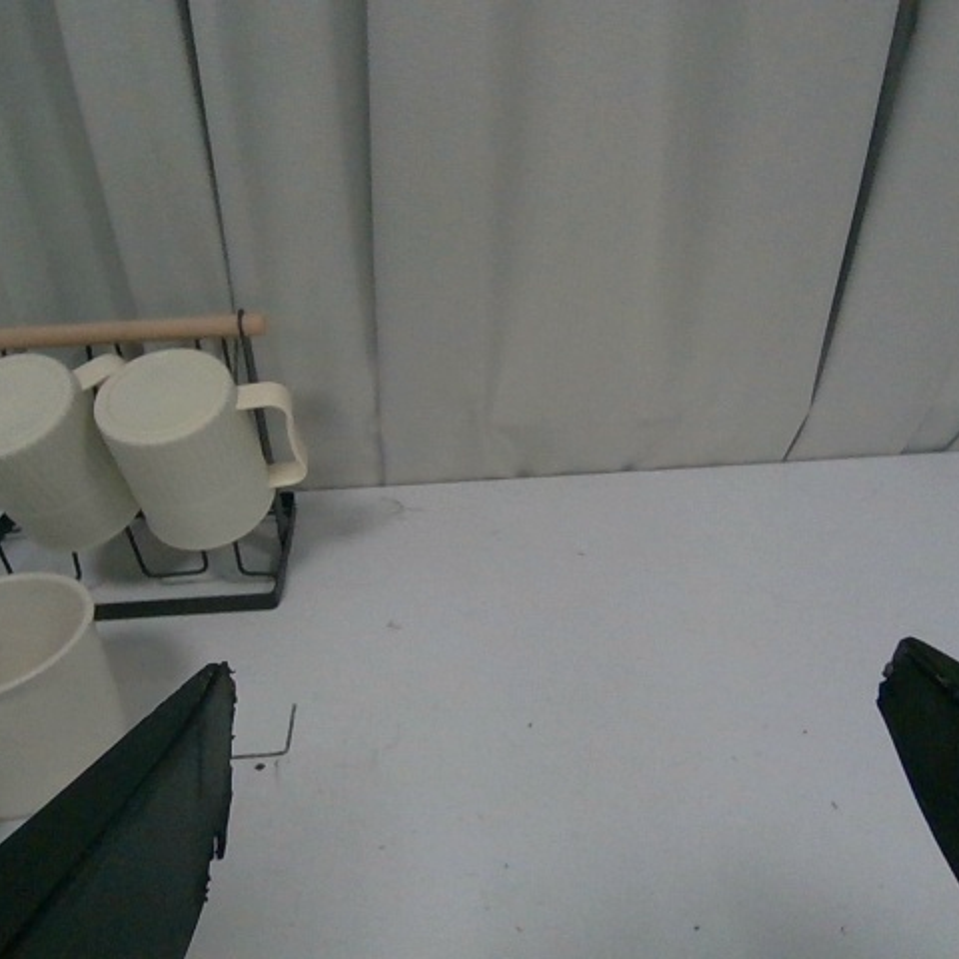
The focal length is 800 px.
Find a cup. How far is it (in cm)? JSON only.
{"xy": [174, 420], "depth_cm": 41.7}
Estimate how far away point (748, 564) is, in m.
0.549
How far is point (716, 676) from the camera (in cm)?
45.7
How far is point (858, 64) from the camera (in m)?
0.472
